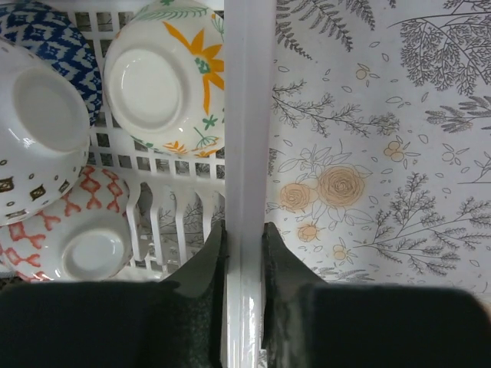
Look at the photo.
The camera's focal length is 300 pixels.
(1) gap between jaw tips and the blue-white bowl at (x=31, y=24), in centimetres?
Solution: 23.1 centimeters
